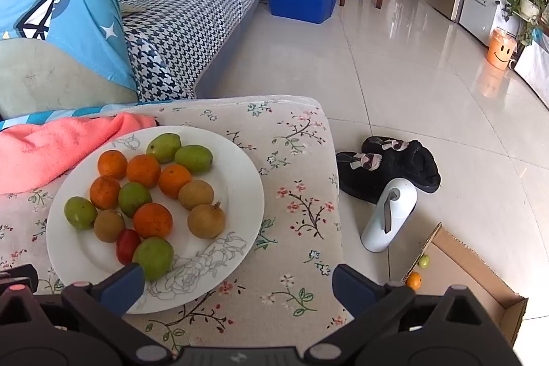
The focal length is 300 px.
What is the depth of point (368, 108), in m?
0.885
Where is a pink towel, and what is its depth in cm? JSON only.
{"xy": [24, 156], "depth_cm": 29.1}
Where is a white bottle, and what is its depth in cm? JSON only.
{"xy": [399, 197], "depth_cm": 44.0}
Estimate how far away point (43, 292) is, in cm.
20.7
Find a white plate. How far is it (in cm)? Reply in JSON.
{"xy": [203, 263], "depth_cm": 21.6}
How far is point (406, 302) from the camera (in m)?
0.071
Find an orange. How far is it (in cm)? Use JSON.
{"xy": [152, 219], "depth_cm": 22.1}
